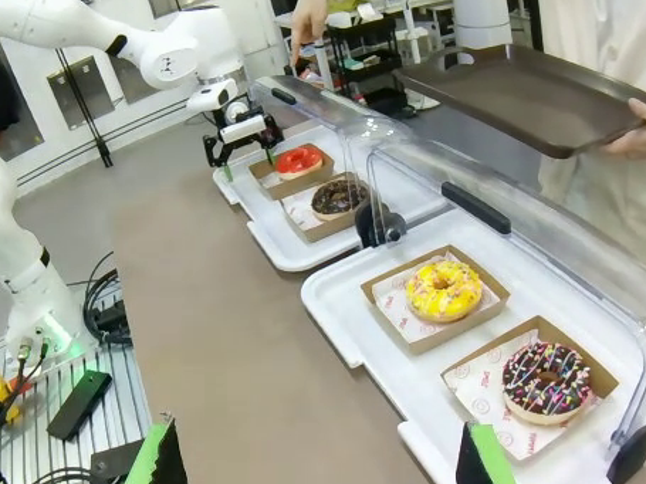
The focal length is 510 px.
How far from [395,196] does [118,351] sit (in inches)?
23.41

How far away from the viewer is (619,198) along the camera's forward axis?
27.13 inches

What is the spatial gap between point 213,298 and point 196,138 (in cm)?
331.7

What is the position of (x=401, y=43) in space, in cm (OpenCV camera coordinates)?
(53.9, -136.3, 333.4)

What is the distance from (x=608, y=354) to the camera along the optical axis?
0.51 m

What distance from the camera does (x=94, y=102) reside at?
12.936 ft

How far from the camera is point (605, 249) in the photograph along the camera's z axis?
0.40m

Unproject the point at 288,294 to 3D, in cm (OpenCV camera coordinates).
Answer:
(-4.8, 7.4, 72.9)

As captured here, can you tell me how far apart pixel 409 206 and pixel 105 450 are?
2.069 ft

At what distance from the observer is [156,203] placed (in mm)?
1075

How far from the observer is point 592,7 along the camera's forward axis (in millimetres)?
584

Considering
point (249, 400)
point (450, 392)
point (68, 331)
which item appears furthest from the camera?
point (68, 331)

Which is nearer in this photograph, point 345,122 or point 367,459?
point 367,459

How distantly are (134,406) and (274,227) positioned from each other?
1.280ft

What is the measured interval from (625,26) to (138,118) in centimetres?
419.5

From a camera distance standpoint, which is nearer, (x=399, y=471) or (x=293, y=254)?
(x=399, y=471)

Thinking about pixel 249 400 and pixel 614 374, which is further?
pixel 249 400

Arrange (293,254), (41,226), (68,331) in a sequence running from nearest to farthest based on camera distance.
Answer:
1. (293,254)
2. (68,331)
3. (41,226)

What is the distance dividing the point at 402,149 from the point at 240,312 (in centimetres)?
31.7

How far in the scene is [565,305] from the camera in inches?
22.85

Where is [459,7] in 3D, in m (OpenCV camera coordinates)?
(0.903, -1.555, 3.096)

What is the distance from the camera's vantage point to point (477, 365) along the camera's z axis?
0.52 meters

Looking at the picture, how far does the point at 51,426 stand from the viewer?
77.7cm
